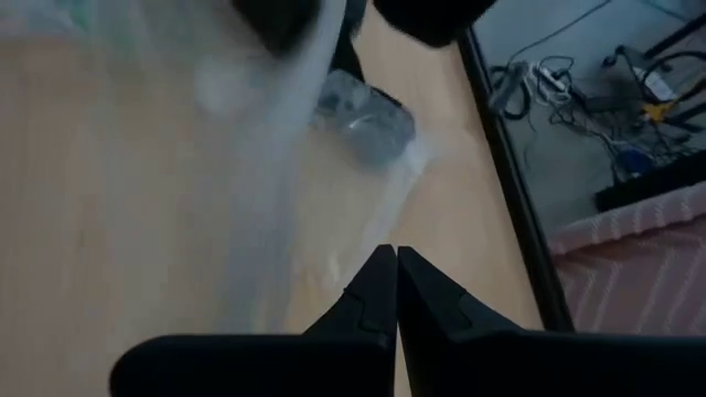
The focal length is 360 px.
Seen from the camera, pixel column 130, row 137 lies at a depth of 25.6 centimetres.
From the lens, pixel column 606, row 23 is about 262.1 centimetres away.
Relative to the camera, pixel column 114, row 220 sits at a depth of 23.3 centimetres.
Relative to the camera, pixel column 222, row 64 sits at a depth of 31.0 centimetres.
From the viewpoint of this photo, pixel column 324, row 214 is 30.0 centimetres away.
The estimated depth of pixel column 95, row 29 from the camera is 27.2 centimetres.
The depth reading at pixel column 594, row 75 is 223.5 centimetres.
